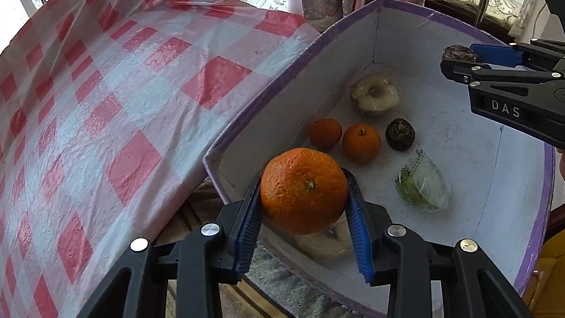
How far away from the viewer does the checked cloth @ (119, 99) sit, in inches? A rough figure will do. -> 9in, roughly.
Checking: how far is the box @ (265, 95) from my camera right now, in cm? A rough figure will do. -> That's 20cm.
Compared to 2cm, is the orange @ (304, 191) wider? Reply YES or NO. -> YES.
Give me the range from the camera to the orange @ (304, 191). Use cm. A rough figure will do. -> Close to 10cm.
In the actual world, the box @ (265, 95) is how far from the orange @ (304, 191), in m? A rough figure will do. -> I'd say 0.12m.
